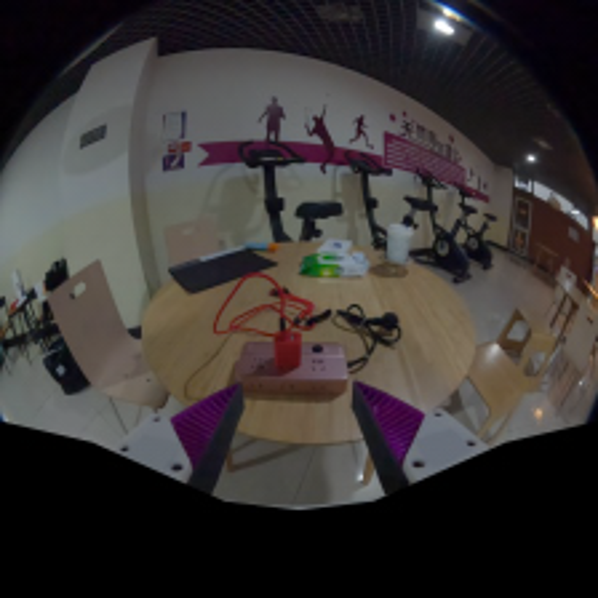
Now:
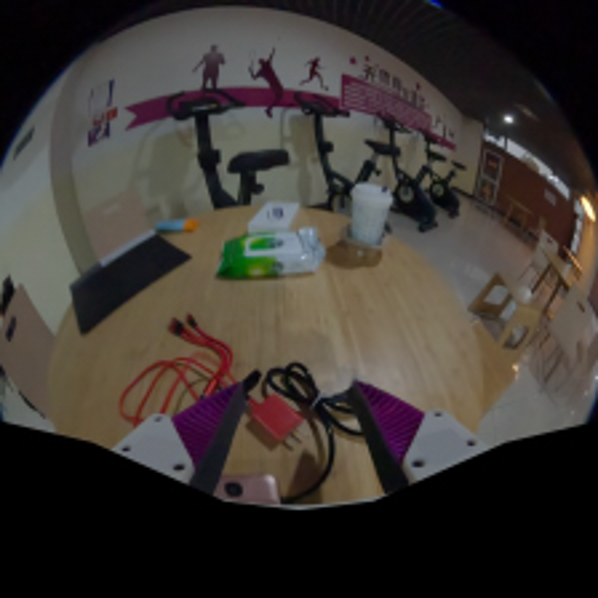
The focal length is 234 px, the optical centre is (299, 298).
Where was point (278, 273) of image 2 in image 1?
[340, 274]
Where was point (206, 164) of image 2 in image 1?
[272, 209]
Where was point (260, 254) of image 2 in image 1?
[329, 263]
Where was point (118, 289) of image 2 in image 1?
[222, 273]
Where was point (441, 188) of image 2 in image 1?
[476, 241]
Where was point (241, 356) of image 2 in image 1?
[318, 306]
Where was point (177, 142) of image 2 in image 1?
[244, 187]
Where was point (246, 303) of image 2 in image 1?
[320, 286]
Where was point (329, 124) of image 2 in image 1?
[374, 182]
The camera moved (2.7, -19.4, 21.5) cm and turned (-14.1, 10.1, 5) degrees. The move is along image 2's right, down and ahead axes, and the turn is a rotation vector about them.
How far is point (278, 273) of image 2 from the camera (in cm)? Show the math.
Same point in image 1: (340, 274)
Lens distortion: small
Corrected for the turn = (340, 274) rotated by (14.1, -10.1, -5) degrees = (294, 212)
Shift in y = 212 - 273 = -61 px
Pixels from centre = 212 - 298 = -86 px
Depth = (focal length × move down - pixels from centre × move ahead) / shift = (234 × (-19.4) - (-86) × 21.5) / (-61) = (-4539.6 - (-1849)) / (-61) = -2690.6 / (-61) = 44.1 cm
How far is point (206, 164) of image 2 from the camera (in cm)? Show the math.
Same point in image 1: (272, 209)
Lens distortion: too large to triangulate
Depth by eye ≈ 124.0 cm
